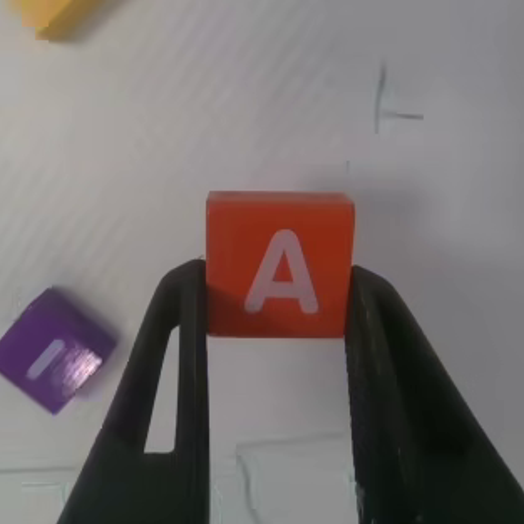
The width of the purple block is 0.03 m.
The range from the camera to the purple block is 0.17 m.
